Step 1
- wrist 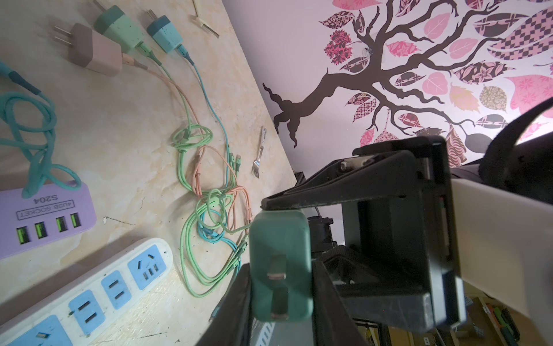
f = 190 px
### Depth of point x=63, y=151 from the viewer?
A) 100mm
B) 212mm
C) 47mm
B

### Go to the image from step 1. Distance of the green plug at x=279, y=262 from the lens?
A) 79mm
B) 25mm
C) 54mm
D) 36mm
A

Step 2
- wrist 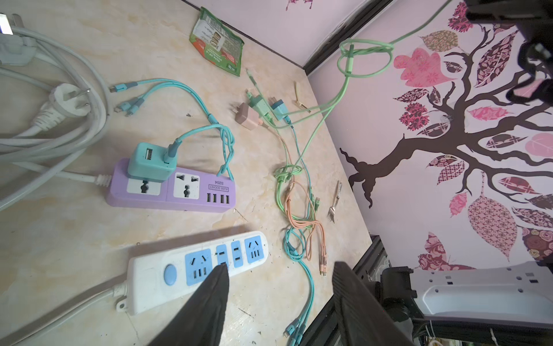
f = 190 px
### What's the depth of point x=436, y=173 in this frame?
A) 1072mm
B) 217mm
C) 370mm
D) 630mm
D

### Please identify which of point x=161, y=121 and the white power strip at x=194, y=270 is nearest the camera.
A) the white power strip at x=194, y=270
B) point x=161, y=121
A

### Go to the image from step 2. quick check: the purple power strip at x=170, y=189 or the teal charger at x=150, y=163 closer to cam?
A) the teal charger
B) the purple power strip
A

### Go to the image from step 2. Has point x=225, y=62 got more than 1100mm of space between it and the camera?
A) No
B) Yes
A

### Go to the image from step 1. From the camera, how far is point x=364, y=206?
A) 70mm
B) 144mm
B

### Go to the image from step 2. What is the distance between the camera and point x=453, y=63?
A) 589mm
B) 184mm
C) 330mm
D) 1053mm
A

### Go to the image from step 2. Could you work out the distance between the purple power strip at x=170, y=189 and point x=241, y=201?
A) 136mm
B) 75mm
A

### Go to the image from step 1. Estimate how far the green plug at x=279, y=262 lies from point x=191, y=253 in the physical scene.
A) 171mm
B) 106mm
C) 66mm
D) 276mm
D

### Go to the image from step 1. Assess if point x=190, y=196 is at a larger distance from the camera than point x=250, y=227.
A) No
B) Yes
B

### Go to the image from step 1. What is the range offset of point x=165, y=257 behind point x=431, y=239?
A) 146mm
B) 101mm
A

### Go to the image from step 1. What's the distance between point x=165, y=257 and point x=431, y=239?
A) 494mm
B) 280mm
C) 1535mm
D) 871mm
B

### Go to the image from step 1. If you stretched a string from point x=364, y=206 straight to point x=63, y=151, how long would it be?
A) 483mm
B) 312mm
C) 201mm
B

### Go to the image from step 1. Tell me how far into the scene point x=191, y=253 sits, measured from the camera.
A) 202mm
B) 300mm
B

